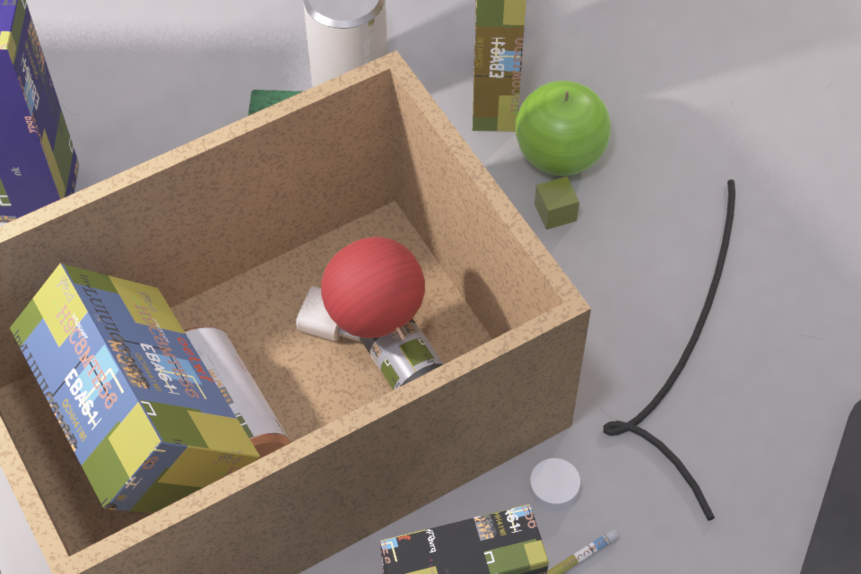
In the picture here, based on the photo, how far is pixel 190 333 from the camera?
3.643 ft

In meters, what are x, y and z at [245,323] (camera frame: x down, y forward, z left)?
(0.029, 1.200, 0.145)

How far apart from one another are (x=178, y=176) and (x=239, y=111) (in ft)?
0.79

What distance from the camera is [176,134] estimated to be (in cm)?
130.4

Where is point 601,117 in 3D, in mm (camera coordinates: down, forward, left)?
(-137, 1236, -138)

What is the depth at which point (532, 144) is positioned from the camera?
1.24m

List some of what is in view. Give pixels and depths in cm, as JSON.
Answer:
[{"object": "box", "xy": [129, 390], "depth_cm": 98.0}, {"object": "cap", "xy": [554, 484], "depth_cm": 111.5}]

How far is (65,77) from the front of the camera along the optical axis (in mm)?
1338

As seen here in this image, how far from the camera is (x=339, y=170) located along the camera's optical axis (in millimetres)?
1187

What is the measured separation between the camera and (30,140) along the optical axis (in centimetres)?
116.1

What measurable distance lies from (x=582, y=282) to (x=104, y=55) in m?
0.47

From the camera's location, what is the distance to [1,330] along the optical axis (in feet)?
3.66

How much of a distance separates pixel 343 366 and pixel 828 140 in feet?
1.51

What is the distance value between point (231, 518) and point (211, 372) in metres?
0.16

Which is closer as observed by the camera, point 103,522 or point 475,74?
point 103,522

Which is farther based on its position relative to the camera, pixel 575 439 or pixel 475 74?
pixel 475 74

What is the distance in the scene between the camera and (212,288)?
121.7 centimetres

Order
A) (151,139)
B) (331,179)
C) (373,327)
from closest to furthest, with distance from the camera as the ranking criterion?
(373,327)
(331,179)
(151,139)
